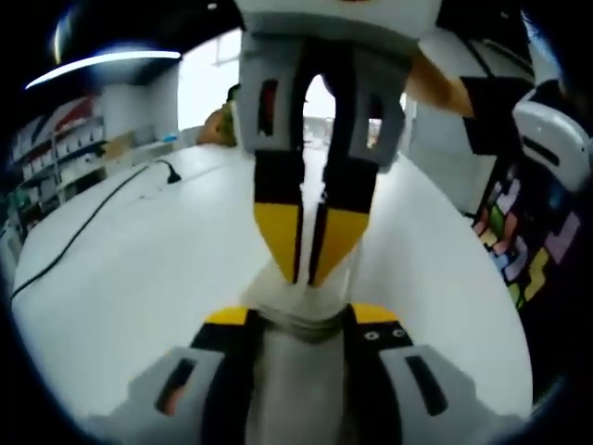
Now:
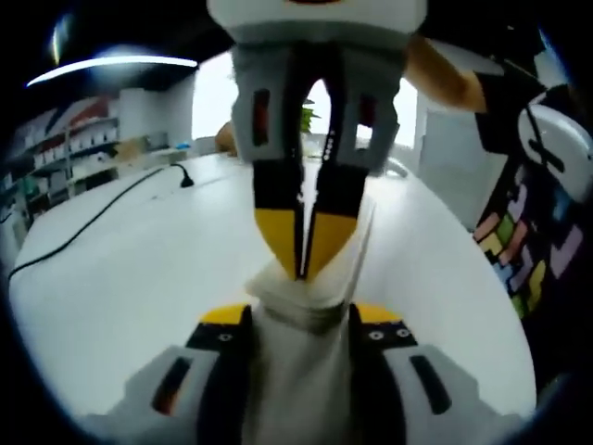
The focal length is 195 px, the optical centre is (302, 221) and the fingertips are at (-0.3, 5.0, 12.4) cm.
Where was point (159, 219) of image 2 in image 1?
[148, 220]
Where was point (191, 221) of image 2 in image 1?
[179, 220]
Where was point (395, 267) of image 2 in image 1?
[391, 259]
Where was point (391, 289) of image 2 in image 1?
[387, 283]
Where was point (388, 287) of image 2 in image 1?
[384, 281]
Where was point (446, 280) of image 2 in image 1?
[443, 272]
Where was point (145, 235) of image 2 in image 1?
[135, 240]
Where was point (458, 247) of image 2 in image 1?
[455, 238]
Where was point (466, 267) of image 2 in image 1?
[463, 259]
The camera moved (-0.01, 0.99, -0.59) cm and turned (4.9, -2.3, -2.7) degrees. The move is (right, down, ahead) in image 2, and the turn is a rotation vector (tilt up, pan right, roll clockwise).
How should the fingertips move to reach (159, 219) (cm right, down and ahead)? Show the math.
Same point in image 1: (148, 220)
Lens distortion: too large to triangulate
Depth: about 23.6 cm
Right of the camera: about -21.5 cm
Down from the camera: about -0.3 cm
From the fingertips = (right, down, depth) - fingertips = (-21.5, -0.3, 23.6) - (-0.3, 5.0, 12.4) = (-21.2, -5.3, 11.2) cm
Between the fingers? no
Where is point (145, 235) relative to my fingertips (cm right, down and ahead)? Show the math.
Same point in image 1: (135, 240)
Lens distortion: too large to triangulate
Depth: about 18.9 cm
Right of the camera: about -20.0 cm
Down from the camera: about 1.9 cm
From the fingertips = (right, down, depth) - fingertips = (-20.0, 1.9, 18.9) - (-0.3, 5.0, 12.4) = (-19.7, -3.1, 6.5) cm
Between the fingers? no
